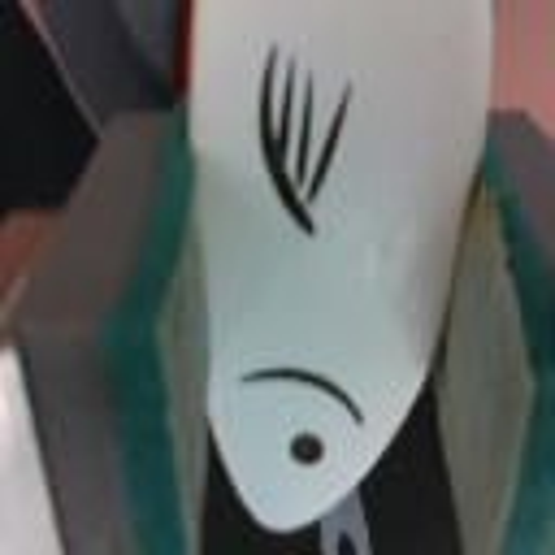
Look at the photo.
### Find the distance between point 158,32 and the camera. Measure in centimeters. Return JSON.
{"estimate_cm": 19.3}

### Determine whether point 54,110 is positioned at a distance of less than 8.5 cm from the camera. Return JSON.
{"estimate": false}

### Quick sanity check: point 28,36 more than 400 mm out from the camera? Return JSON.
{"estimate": false}

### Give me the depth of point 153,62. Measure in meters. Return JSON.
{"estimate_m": 0.197}

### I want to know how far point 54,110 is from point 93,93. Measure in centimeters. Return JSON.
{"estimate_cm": 4.7}

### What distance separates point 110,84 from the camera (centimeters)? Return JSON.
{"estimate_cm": 17.8}

